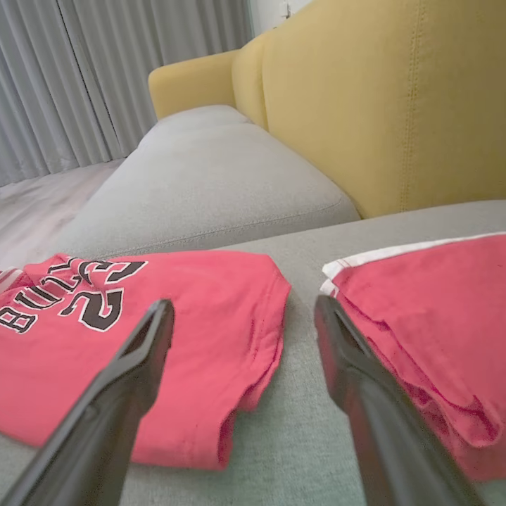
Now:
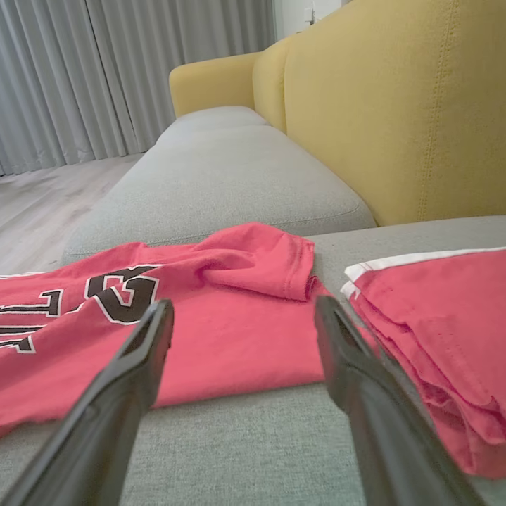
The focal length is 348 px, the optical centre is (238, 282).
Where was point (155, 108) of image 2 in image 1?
[137, 111]
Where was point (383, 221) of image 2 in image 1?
[366, 213]
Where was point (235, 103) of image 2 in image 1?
[216, 102]
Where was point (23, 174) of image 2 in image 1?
[7, 186]
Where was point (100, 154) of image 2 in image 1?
[83, 161]
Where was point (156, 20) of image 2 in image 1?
[132, 23]
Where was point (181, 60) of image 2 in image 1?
[159, 62]
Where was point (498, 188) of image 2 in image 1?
[479, 174]
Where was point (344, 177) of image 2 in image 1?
[326, 171]
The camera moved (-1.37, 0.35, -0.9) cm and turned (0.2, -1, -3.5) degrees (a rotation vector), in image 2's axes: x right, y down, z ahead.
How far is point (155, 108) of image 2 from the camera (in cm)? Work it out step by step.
In image 1: (137, 111)
Lens distortion: small
Corrected for the turn = (137, 111) rotated by (-0.2, 1, 3.5) degrees = (154, 108)
Shift in x = 154 − 155 = -1 px, too small to triangulate
Estimated depth ≈ 325.2 cm
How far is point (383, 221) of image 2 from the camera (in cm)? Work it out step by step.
In image 1: (366, 213)
Lens distortion: small
Corrected for the turn = (366, 213) rotated by (-0.2, 1, 3.5) degrees = (377, 222)
Shift in x = 377 − 383 = -6 px, too small to triangulate
Estimated depth ≈ 59.9 cm
